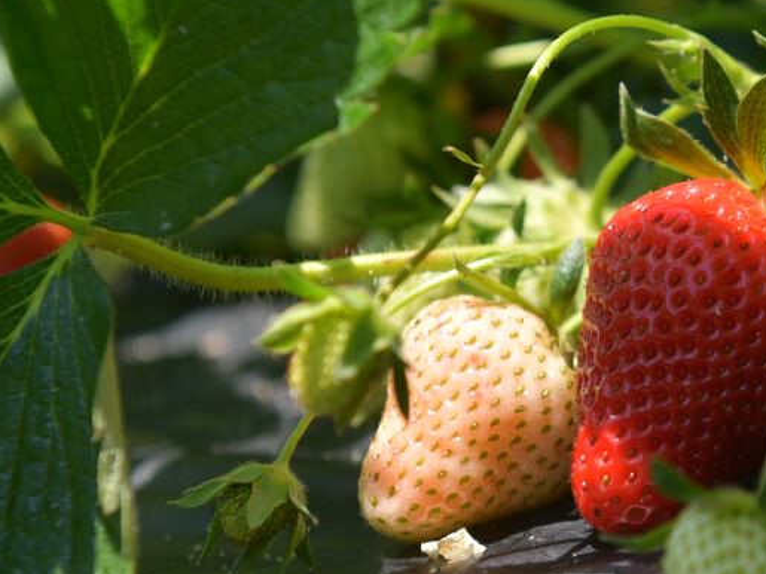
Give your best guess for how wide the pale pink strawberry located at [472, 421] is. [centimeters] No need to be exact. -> 2 cm
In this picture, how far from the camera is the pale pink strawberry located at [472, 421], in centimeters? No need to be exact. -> 28 cm
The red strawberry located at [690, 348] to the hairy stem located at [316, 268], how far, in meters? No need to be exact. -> 0.05 m
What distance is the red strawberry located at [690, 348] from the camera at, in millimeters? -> 265 mm
